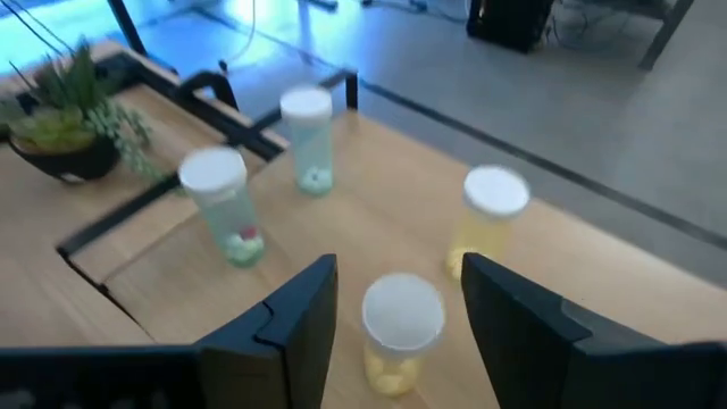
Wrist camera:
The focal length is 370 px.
Operator: how far sideways is the standing yellow bottle @ [397, 330] from the tool tip
Report lengths in mm.
Robot: left 3
Operator: In this picture, how far from the camera is the standing yellow bottle @ [397, 330]? Report lengths in mm. Digits only.
Robot: 112
Operator: Where is the standing yellow bottle @ [397, 330] vertically relative to where my hand is pointing, in the wrist camera image? Report lengths in mm.
Robot: down 19
